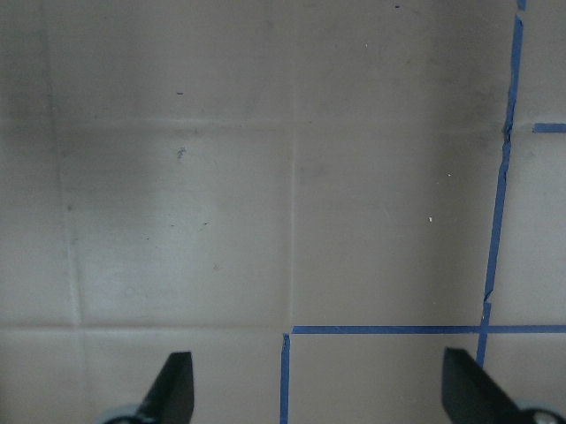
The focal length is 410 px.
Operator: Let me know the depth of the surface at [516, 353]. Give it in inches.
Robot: 19.7
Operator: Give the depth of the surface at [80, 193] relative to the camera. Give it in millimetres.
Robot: 448
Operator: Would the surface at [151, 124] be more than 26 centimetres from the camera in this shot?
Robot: yes
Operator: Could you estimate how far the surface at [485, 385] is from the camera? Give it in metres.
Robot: 0.118
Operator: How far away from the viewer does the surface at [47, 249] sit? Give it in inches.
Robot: 18.1
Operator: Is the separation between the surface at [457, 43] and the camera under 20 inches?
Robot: yes
